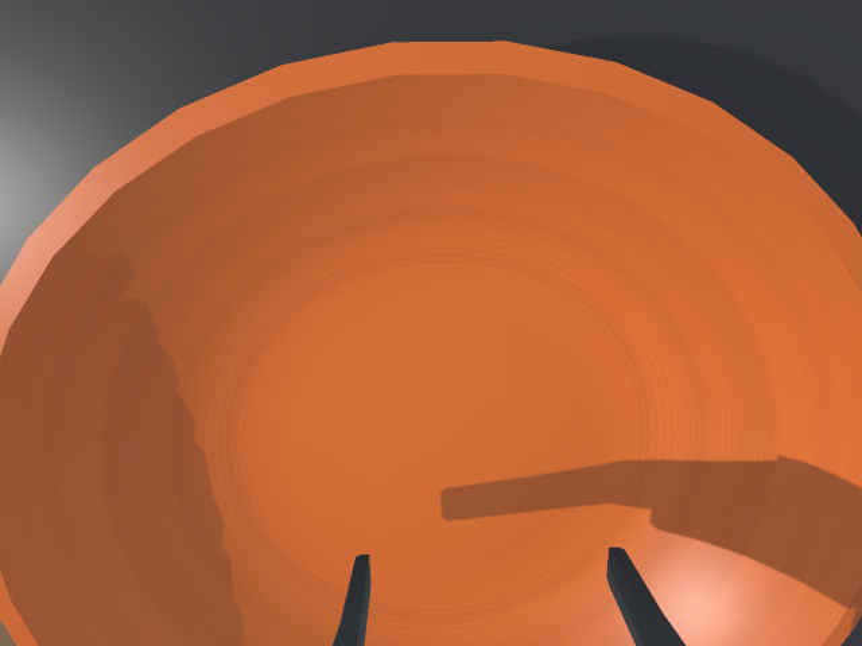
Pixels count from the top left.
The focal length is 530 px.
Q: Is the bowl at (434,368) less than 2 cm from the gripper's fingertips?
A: no
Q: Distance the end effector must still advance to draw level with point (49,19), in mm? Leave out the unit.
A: 13
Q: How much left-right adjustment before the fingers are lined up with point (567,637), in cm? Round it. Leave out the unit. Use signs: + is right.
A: 2
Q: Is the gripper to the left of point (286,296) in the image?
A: no
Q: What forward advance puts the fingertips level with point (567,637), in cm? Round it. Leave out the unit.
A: 1
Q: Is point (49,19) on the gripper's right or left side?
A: left
